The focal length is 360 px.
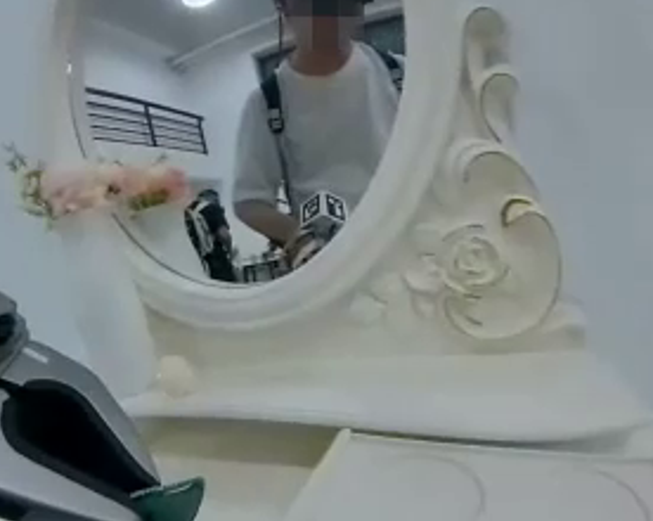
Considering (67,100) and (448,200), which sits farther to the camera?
(67,100)

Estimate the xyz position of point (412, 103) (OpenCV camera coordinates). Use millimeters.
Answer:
(81, -147, 339)

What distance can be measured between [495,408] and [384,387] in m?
0.103

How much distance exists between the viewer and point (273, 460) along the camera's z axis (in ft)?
1.173

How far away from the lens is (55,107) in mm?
443

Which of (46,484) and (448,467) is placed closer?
(46,484)

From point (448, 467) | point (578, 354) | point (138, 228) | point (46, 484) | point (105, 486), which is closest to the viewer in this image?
point (46, 484)

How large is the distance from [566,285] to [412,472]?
0.779 feet

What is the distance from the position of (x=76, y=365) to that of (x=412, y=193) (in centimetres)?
31.3

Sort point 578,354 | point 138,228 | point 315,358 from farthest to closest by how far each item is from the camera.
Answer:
point 138,228 > point 315,358 > point 578,354

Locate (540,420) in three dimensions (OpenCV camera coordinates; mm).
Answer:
(163, 107, 233)

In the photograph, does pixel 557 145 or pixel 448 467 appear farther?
pixel 557 145

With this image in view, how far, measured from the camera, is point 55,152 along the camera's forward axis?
1.424 feet

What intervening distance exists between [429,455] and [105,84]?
16.257ft

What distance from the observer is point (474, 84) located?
324 mm

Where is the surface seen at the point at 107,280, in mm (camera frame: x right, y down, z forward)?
(-264, 13, 386)

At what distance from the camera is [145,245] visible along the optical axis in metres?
0.482

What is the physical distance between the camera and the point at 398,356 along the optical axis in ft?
1.251

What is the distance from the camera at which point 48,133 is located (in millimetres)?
432

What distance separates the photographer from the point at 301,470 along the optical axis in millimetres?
335

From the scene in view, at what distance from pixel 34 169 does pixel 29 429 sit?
348mm

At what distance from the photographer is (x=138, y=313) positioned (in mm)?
412

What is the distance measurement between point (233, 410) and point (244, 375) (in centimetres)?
8.1
